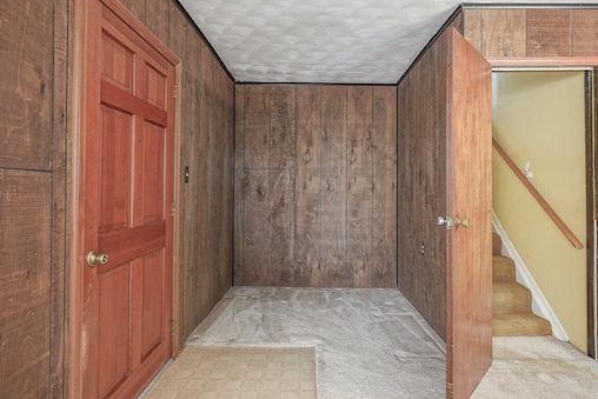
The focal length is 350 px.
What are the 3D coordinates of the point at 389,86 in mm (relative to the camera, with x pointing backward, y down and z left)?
(-4158, -1363, -1086)

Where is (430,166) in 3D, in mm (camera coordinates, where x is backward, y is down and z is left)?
(-2976, -285, -1122)

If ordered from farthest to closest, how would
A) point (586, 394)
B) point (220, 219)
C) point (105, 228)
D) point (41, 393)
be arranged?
1. point (220, 219)
2. point (586, 394)
3. point (105, 228)
4. point (41, 393)

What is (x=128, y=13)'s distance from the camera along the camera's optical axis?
1.70 m

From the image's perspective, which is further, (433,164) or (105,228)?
(433,164)

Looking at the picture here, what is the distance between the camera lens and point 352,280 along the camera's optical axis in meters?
4.20

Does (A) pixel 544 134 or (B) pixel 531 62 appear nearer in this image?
(B) pixel 531 62

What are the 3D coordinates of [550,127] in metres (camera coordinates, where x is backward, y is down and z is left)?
(-2.77, -0.58, -2.03)

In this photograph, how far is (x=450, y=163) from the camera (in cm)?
182

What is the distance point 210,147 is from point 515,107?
289 centimetres

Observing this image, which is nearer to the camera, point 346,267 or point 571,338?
point 571,338

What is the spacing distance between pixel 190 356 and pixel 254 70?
2.77 m

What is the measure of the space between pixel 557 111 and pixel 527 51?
680mm

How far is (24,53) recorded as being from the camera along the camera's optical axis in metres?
1.14

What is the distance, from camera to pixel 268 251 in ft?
13.9

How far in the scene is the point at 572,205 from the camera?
101 inches

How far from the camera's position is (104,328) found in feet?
5.46

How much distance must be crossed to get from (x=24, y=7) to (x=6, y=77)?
25cm

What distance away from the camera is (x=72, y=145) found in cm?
138

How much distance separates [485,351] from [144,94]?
8.22 ft

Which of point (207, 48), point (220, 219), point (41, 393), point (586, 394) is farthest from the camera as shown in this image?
point (220, 219)

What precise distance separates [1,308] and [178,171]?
55.4 inches

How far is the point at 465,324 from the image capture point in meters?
1.92
